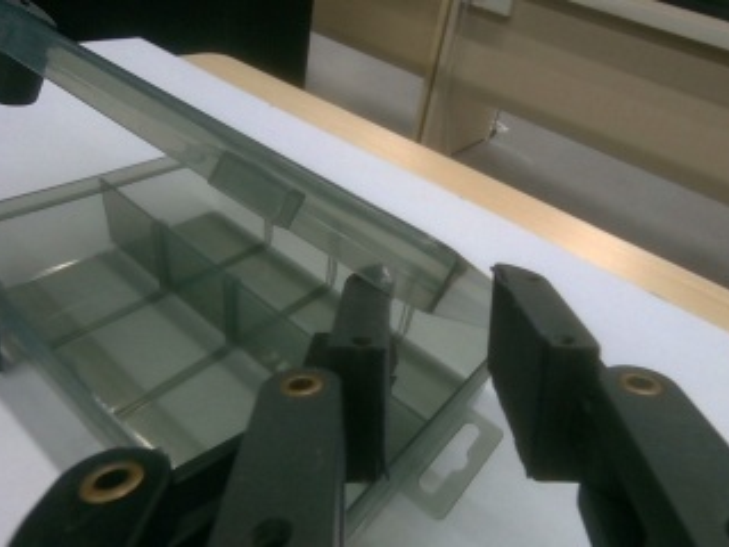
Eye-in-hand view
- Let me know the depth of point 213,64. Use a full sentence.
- Measured from the camera, point 213,64 is 56.0 centimeters away.
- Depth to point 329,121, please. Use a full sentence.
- The distance from the camera to point 329,121 is 49.2 centimeters.
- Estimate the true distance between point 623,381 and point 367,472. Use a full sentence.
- A string stretched from point 623,381 to point 367,472 would measure 4.1 centimeters.
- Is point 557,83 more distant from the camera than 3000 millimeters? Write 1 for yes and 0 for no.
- 0
